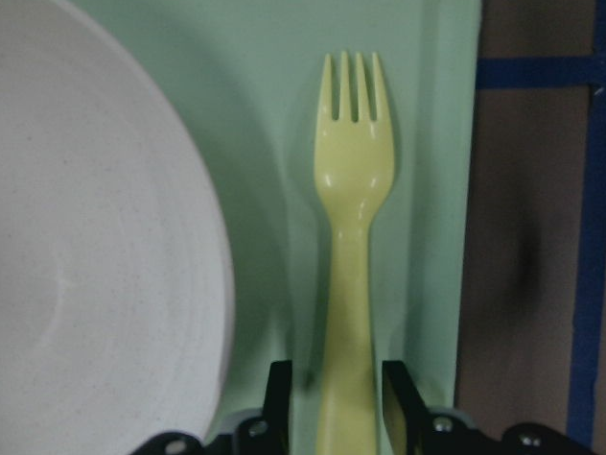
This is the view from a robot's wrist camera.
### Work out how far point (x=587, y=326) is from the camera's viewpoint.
approximately 162 millimeters

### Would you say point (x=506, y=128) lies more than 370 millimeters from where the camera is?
no

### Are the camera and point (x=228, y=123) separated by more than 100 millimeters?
yes

